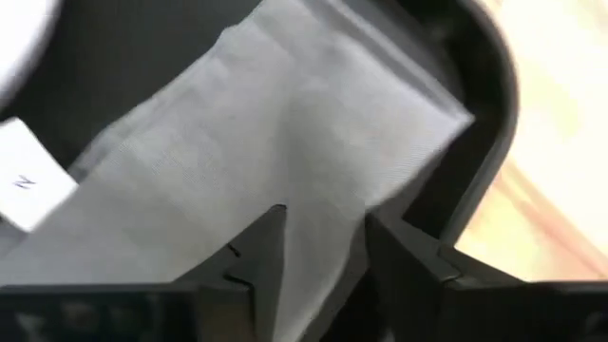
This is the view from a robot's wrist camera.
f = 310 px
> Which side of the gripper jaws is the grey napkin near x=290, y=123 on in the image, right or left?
left
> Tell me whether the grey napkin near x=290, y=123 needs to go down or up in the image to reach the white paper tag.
down
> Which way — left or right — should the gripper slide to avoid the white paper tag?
right
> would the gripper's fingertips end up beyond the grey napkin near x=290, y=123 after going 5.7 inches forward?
yes
